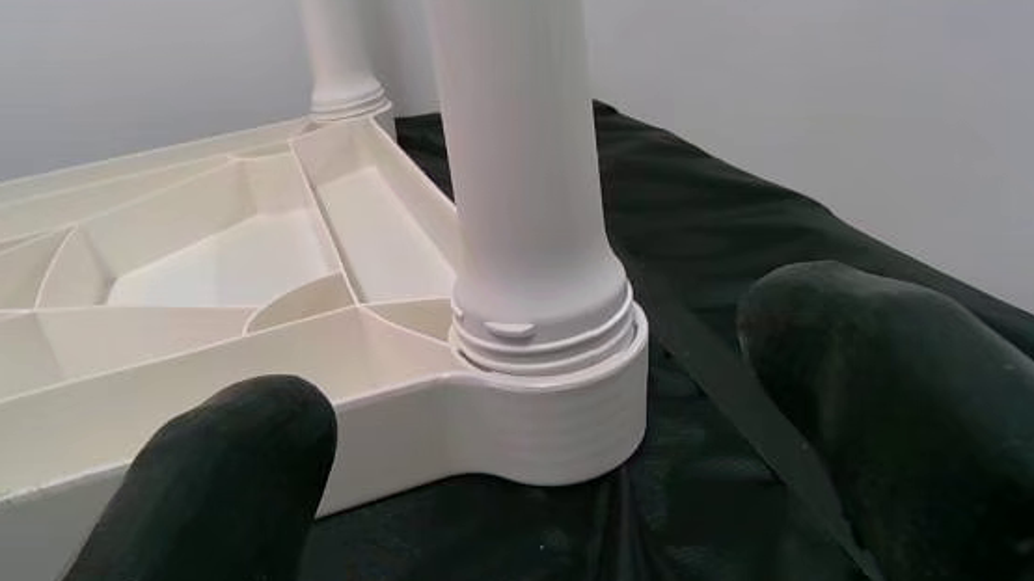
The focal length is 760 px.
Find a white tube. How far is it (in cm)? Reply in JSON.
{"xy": [543, 297], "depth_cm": 18.1}
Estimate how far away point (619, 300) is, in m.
0.19
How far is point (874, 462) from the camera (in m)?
0.07
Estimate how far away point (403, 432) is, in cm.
20.2
